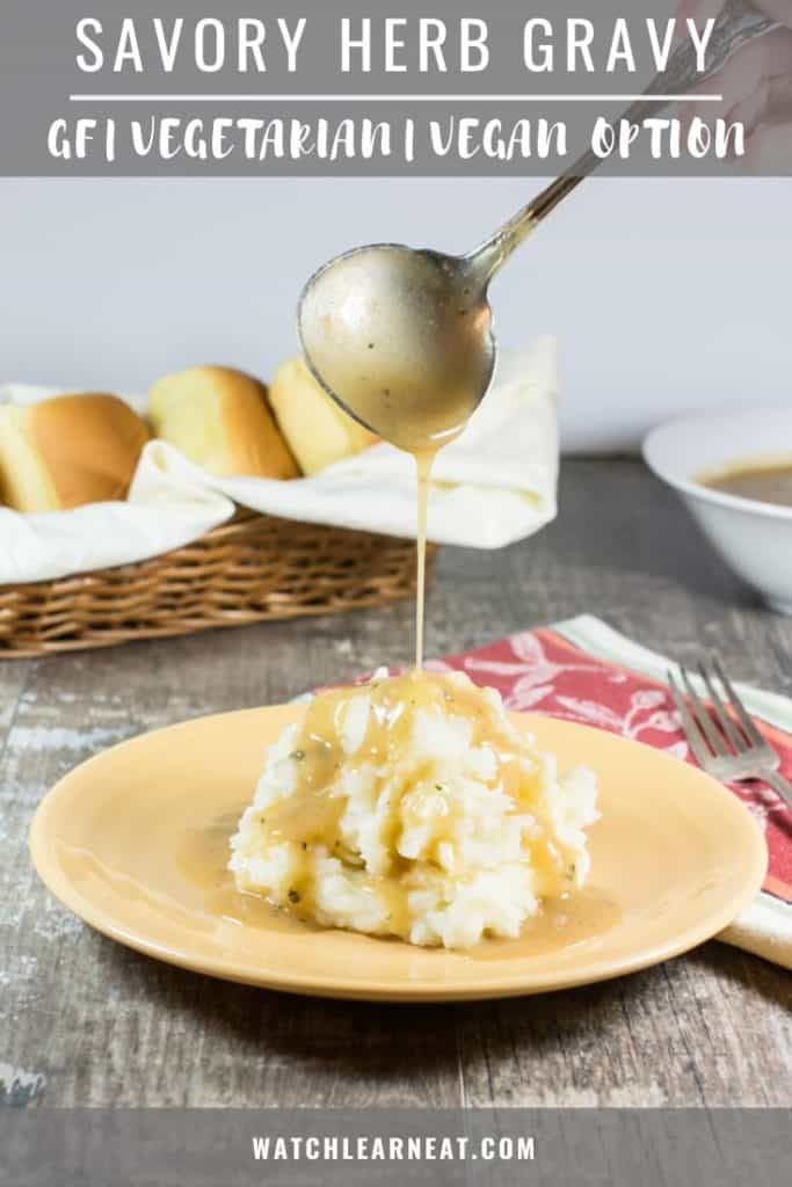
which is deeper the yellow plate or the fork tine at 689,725 the fork tine
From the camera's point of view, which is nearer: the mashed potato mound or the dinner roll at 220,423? the mashed potato mound
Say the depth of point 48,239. 136.3 centimeters
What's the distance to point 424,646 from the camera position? 111.1 centimeters
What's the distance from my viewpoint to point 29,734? 100.0 centimeters
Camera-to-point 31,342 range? 138.3 centimeters
